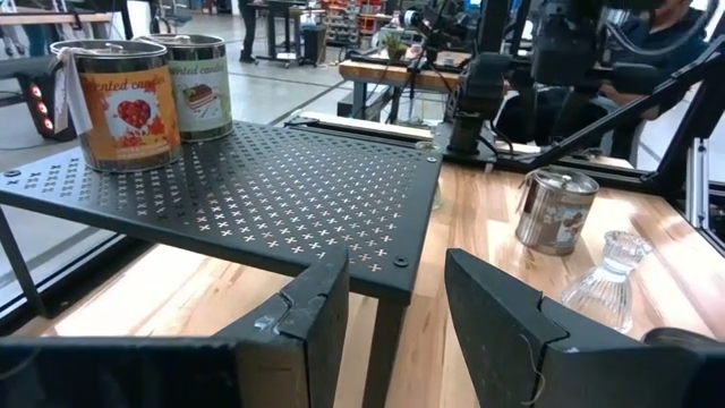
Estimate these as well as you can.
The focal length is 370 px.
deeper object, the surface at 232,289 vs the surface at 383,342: the surface at 232,289
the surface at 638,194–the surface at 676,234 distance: 14.3 centimeters
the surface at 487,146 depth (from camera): 76.2 centimeters
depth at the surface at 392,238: 23.9 centimeters
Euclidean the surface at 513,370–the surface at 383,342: 16.7 centimeters
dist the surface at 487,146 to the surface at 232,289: 58.5 centimeters
